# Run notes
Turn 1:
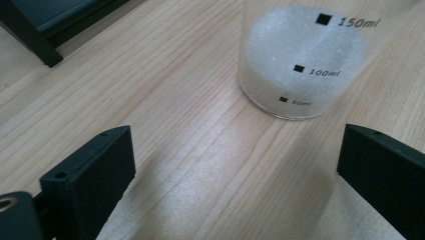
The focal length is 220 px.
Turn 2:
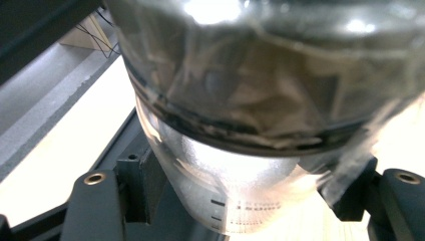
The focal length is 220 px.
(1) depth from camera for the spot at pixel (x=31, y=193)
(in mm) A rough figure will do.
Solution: Somewhere near 273 millimetres.
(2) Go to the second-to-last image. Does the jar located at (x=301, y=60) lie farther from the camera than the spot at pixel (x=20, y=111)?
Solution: No
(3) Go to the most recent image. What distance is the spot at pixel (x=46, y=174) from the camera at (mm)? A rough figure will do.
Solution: Around 287 millimetres.
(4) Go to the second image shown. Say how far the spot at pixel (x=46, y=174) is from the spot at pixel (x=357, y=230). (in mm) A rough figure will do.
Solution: Approximately 367 millimetres.
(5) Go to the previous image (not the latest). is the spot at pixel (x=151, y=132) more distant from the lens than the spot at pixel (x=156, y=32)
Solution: No
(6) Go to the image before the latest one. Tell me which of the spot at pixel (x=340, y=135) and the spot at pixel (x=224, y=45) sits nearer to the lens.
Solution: The spot at pixel (x=340, y=135) is the nearer one.
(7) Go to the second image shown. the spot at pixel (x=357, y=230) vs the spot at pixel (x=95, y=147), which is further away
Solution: The spot at pixel (x=95, y=147), it's more distant.
